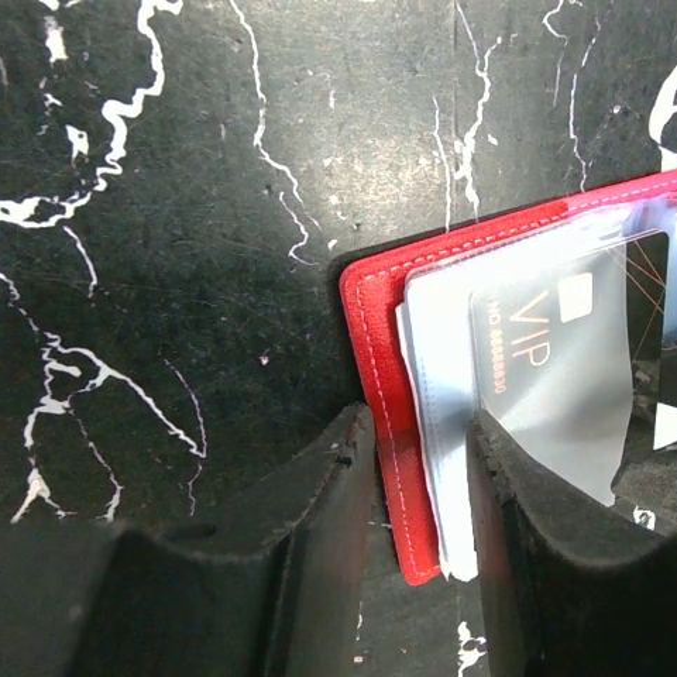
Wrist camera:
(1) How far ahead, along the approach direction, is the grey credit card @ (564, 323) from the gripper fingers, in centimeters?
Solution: 2
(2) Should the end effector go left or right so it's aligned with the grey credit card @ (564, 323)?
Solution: right
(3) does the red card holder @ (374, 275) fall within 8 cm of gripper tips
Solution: yes
